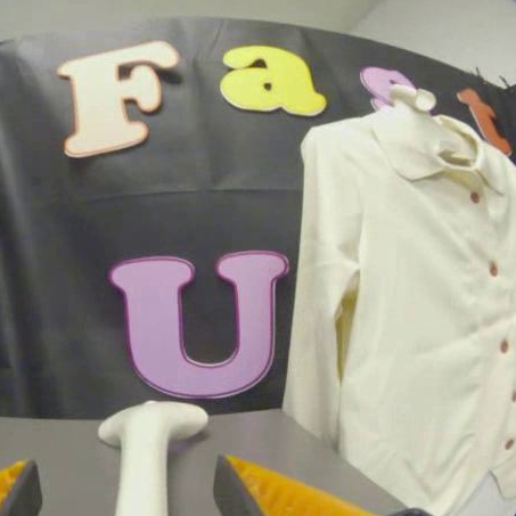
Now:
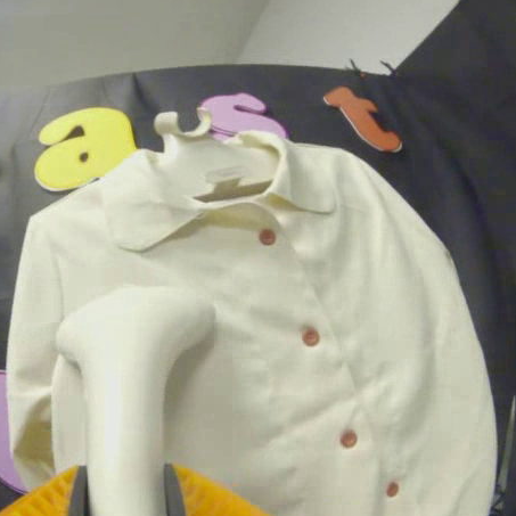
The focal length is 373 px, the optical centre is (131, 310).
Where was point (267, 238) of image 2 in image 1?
[474, 198]
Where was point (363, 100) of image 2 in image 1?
[486, 105]
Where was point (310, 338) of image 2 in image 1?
[493, 271]
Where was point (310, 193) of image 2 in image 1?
[492, 176]
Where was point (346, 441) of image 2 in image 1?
[503, 348]
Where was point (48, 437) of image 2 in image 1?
[354, 304]
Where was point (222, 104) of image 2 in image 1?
[380, 75]
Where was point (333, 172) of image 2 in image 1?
[500, 166]
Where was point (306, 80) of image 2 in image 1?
[444, 74]
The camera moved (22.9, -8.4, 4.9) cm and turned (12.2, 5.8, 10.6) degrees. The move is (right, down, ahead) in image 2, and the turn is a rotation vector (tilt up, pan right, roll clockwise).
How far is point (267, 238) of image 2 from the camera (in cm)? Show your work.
Match in image 1: (474, 198)
Lens distortion: too large to triangulate
Depth by eye: about 29.8 cm
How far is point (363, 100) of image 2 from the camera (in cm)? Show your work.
Match in image 1: (486, 105)
Lens distortion: too large to triangulate
Depth by eye: about 78.5 cm
